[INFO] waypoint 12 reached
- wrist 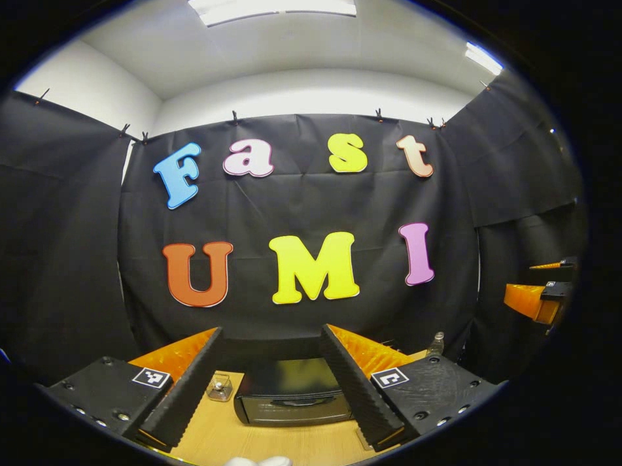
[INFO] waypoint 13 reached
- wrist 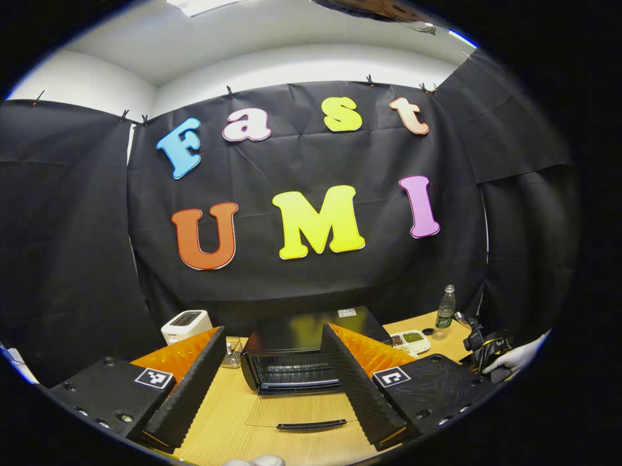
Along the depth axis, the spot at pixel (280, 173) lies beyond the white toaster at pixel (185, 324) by 29.8 cm.
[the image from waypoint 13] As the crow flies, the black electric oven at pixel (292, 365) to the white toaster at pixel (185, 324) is 37.9 cm.
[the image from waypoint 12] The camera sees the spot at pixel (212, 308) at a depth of 68.9 cm.
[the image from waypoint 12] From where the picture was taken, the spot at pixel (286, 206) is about 84.6 cm away.
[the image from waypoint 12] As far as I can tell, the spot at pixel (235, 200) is 82.2 cm from the camera.
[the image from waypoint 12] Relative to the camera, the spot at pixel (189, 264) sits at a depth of 72.4 cm.
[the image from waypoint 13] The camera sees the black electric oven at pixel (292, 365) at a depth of 48.8 cm.
